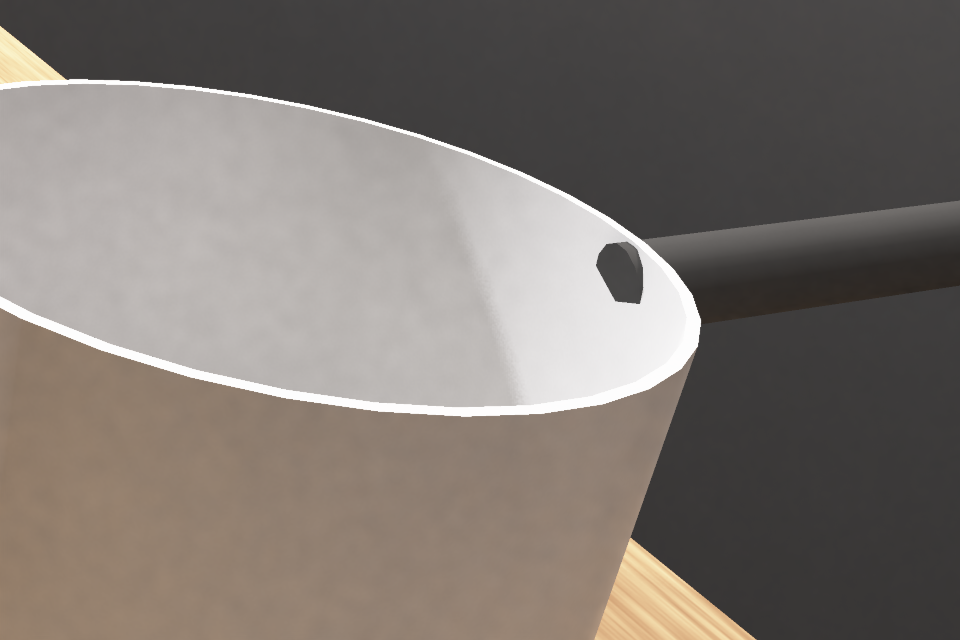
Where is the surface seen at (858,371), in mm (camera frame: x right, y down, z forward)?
(184, 25, 762)

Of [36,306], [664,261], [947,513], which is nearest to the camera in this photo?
[664,261]

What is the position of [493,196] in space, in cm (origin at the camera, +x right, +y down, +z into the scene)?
(0.3, -3.1, 39.2)

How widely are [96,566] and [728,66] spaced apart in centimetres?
61.6

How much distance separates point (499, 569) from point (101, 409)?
2.94 inches

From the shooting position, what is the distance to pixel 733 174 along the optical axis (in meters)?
0.82

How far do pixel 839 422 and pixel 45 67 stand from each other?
41.2 centimetres

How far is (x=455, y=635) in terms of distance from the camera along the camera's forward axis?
276mm

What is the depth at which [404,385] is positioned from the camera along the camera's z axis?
416mm

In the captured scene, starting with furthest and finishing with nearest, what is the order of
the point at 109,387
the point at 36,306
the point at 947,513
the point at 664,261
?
the point at 947,513 > the point at 36,306 > the point at 664,261 > the point at 109,387

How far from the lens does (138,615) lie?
26.0cm

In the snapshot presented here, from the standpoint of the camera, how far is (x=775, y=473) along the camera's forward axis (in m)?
0.81

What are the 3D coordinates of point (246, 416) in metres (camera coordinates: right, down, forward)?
(-0.036, 0.015, 0.245)

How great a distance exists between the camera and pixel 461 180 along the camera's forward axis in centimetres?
39.6

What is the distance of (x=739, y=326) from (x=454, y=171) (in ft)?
1.48

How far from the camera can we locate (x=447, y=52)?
3.281 feet

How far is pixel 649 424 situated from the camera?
292 mm

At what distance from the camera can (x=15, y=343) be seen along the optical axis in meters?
0.25

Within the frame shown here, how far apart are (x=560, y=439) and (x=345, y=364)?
0.16 meters

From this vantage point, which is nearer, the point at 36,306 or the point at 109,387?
the point at 109,387

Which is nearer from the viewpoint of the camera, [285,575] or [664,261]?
[285,575]

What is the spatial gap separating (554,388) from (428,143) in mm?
70
